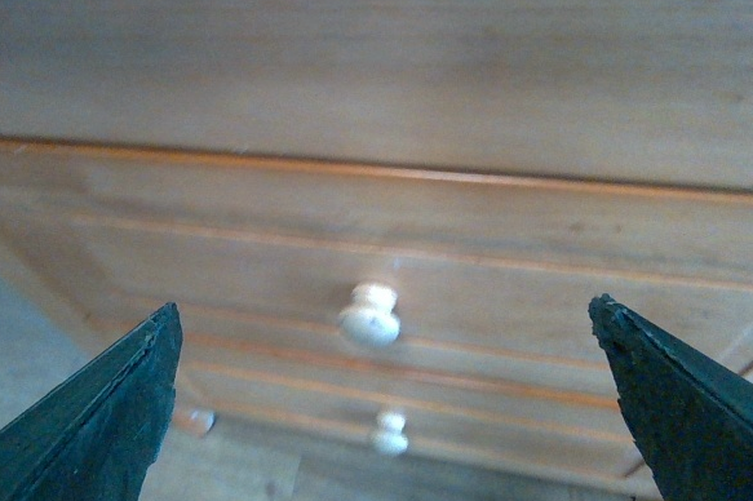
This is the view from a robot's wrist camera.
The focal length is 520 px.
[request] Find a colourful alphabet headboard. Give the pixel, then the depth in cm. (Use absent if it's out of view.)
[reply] absent
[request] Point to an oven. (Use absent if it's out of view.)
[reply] absent
